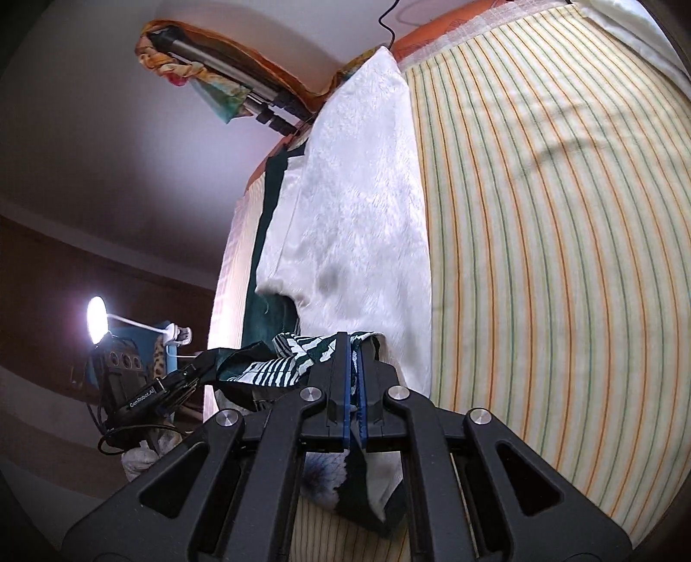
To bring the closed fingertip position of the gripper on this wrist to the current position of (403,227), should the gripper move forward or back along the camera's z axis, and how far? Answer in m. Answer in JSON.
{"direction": "forward", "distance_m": 0.029}

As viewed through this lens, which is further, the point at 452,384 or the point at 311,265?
the point at 311,265

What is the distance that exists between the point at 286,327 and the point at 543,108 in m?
0.253

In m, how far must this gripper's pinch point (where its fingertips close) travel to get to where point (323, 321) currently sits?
0.062

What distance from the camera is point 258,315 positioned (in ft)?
0.928

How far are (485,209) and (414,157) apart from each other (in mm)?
71

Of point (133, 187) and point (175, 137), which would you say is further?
point (133, 187)

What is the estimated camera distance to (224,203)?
0.738 m

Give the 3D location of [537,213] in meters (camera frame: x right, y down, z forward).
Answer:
(0.086, -0.028, 0.095)

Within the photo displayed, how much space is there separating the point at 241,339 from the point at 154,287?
1411mm

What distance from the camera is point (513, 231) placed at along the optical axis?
0.340 feet

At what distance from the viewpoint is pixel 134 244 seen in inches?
43.78

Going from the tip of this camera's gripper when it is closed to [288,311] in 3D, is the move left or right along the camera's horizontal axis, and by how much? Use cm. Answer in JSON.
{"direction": "left", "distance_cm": 5.3}

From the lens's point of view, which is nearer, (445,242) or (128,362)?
(445,242)

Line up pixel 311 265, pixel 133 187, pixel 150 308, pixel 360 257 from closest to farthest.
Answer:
pixel 360 257, pixel 311 265, pixel 133 187, pixel 150 308

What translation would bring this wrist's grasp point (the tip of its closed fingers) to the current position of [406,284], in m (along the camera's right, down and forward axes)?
(0.032, -0.031, 0.017)

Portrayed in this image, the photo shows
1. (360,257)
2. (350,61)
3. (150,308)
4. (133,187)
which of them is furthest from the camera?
(150,308)

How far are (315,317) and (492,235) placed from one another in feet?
0.440

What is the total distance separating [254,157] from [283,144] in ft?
0.524

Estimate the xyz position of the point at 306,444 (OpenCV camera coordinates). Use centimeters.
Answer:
(-1.1, 4.7, 6.3)

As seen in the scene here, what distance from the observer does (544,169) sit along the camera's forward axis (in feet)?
0.307

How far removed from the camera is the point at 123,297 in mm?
1146

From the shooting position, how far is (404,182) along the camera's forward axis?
166mm

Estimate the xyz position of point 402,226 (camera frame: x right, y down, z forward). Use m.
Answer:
(0.034, -0.029, 0.159)

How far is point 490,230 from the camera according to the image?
0.113m

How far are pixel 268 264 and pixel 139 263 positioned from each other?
5.126 ft

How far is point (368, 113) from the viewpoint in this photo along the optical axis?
8.83 inches
